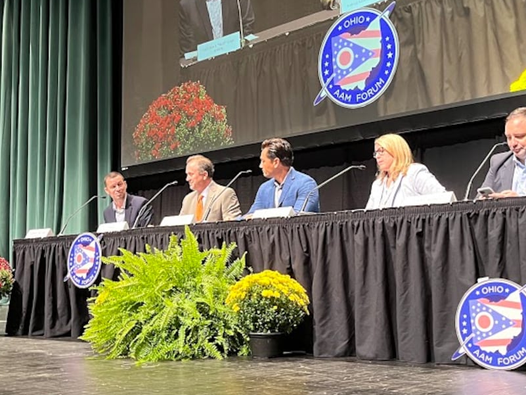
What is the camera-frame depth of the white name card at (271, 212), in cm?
393.2
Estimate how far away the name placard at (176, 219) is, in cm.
460.2
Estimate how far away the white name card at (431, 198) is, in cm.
334.0
